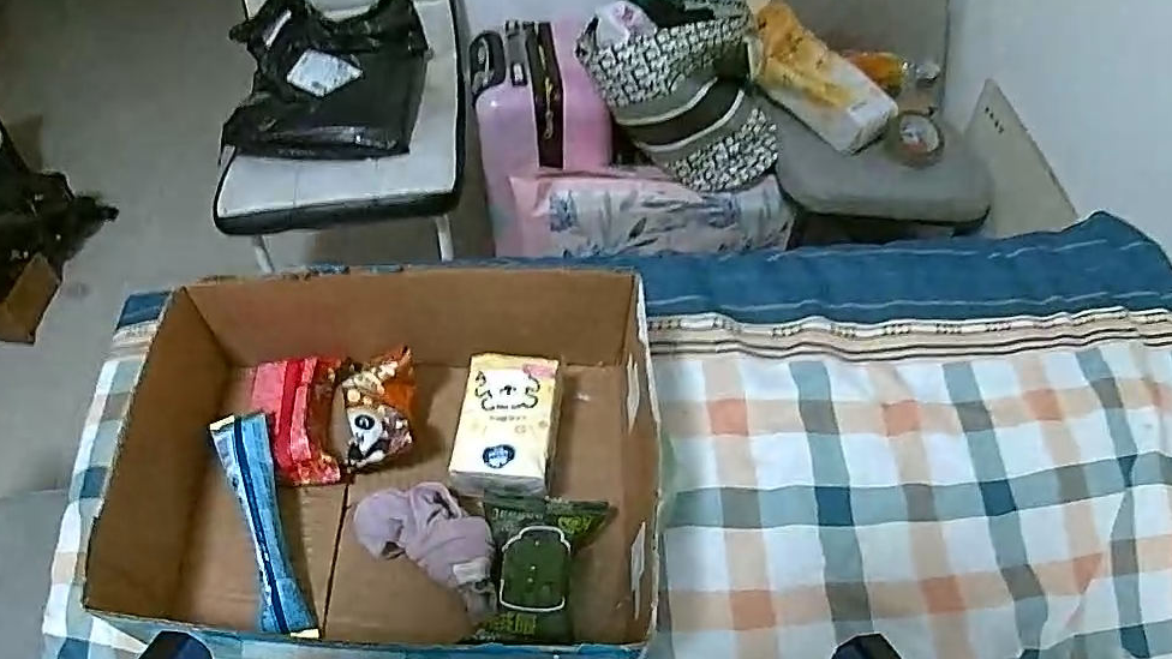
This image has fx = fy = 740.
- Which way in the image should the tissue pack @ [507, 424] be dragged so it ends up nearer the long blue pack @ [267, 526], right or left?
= left
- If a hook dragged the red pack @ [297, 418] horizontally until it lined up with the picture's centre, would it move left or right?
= right
